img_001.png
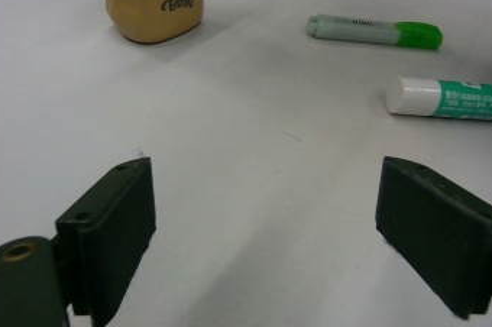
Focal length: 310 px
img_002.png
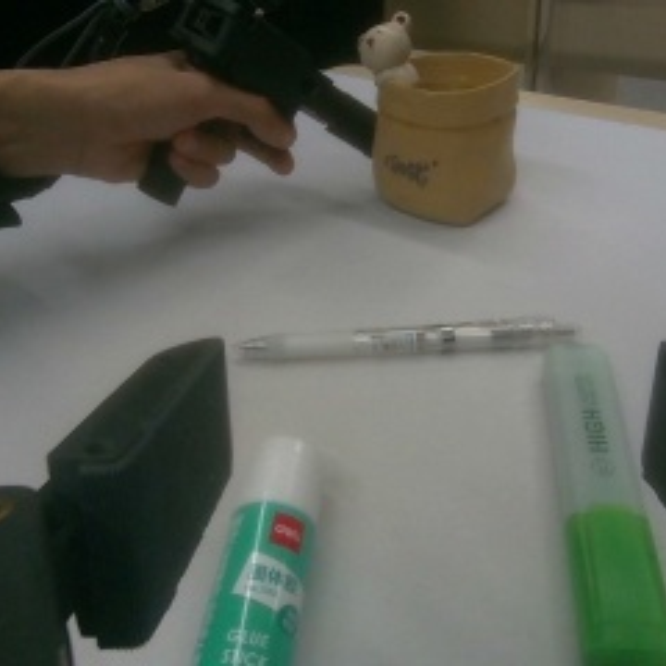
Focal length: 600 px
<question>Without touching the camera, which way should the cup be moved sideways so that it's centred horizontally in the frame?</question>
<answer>Left</answer>
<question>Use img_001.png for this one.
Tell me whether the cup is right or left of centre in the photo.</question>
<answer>Left</answer>
